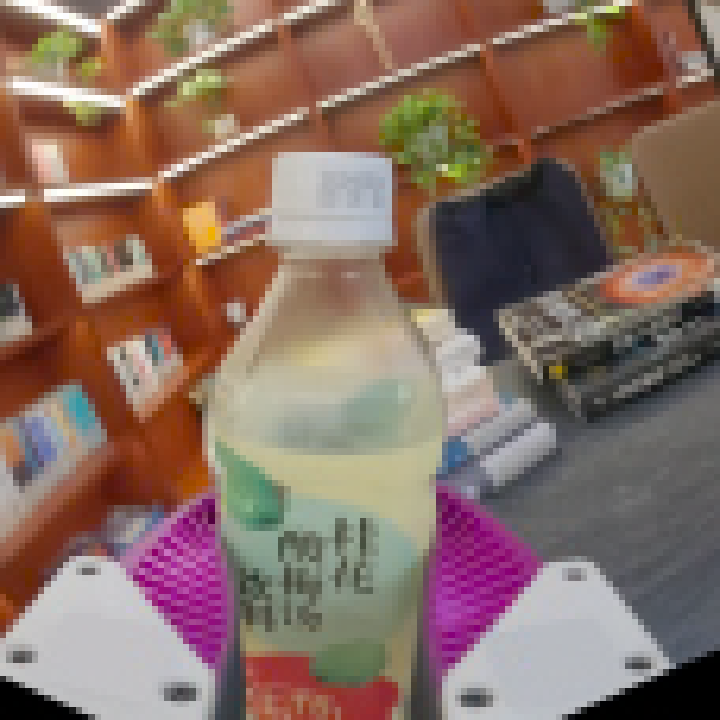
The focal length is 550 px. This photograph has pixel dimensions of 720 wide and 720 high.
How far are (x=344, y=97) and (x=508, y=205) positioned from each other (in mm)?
1504

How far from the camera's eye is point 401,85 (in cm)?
222.7

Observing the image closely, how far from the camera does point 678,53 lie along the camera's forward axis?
75.32 inches

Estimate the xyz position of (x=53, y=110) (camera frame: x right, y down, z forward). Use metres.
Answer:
(-1.391, -1.076, 2.024)

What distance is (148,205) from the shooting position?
2.494 m

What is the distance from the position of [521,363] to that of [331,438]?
1.605 ft

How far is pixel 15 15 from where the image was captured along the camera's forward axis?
172.7 cm

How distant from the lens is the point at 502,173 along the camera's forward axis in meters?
2.248

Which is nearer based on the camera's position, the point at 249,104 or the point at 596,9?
the point at 596,9

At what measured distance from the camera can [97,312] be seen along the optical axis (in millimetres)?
2104

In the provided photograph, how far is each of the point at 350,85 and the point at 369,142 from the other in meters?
0.278

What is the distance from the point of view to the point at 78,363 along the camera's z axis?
1777 millimetres

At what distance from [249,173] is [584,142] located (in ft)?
5.190

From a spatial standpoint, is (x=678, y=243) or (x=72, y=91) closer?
(x=678, y=243)

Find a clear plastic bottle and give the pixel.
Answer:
(325,445)

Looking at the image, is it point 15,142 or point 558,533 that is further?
point 15,142

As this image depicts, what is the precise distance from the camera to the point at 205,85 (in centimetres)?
217.4

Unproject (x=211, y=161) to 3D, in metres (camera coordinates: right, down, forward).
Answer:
(-0.715, -0.940, 2.458)
